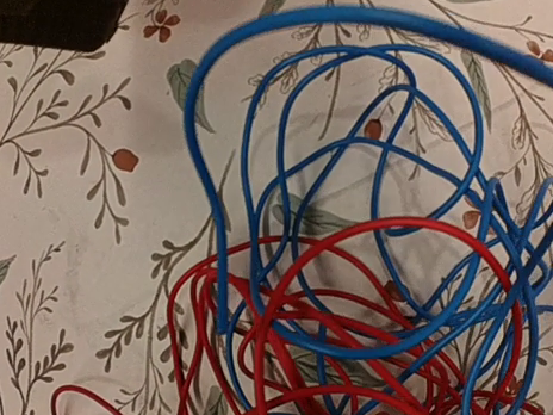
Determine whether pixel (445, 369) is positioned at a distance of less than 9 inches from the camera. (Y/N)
Y

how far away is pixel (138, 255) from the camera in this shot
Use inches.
roughly 5.1 inches

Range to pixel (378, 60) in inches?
roughly 5.0 inches

